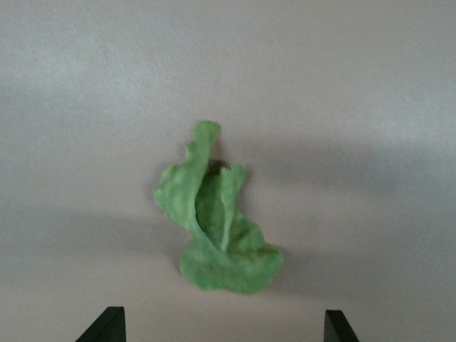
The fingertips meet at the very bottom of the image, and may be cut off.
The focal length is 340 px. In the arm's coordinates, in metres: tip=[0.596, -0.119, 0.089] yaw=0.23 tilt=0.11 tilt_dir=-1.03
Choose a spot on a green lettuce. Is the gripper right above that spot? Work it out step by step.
Green lettuce: at (227, 256)
Where the gripper would land: (227, 273)
Error right in the picture ≈ 0.000 m
Error up in the picture ≈ 0.012 m
Picture right, in the arm's axes = (cos(yaw), sin(yaw)) = (cos(0.23), sin(0.23)) = (0.974, 0.228)
Picture up, in the arm's axes = (-sin(yaw), cos(yaw)) = (-0.228, 0.974)
Move = error right · picture right + error up · picture up = 0.000 · (0.974, 0.228) + 0.012 · (-0.228, 0.974) = (-0.003, 0.012) m
Goal = tip + move = (0.596, -0.119) + (-0.003, 0.012) = (0.593, -0.107) m
Distance to move = √((-0.003)² + 0.012²) = 0.012 m
Lined up (within 0.02 m)? 0.012 < 0.02, so yes
